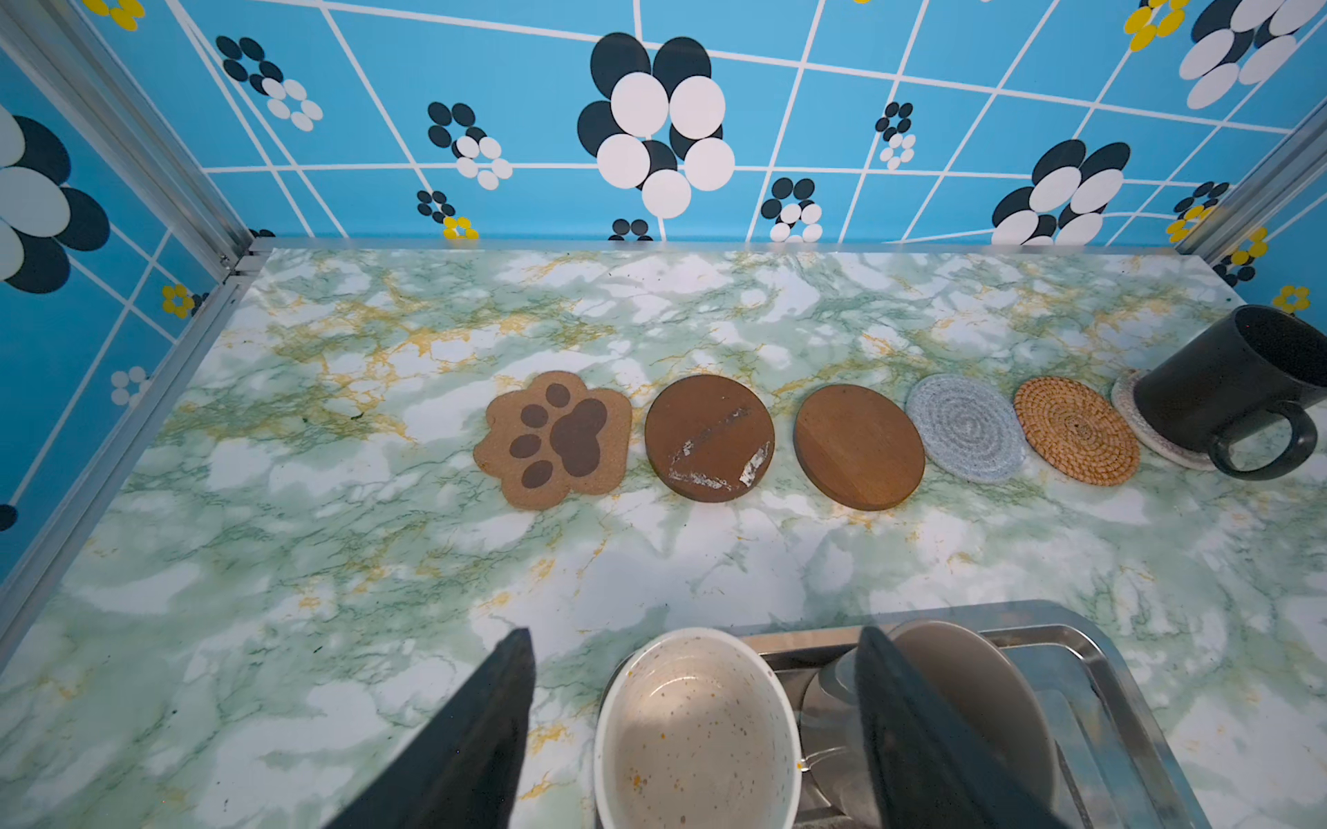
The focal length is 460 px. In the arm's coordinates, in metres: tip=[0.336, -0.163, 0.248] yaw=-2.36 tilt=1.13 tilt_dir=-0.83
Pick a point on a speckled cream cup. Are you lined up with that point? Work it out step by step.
Speckled cream cup: at (697, 747)
Where the gripper would land if lowered straight down: (654, 731)
Offset right in the image ≈ 0.026 m
Offset up in the image ≈ -0.008 m
Image right, in the arm's axes = (cos(yaw), sin(yaw)) = (cos(-2.36), sin(-2.36)) = (-0.710, -0.704)
Image up, in the arm's axes = (-sin(yaw), cos(yaw)) = (0.704, -0.710)
Move = offset right * image right + offset up * image up = 0.026 * (-0.710, -0.704) + (-0.008) * (0.704, -0.710) = (-0.024, -0.013) m
Goal = tip + move = (0.336, -0.163) + (-0.024, -0.013) = (0.312, -0.176) m
Length of the move = sqrt((-0.024)^2 + (-0.013)^2) = 0.027 m
Lined up (within 0.02 m)? 0.027 >= 0.02, so no
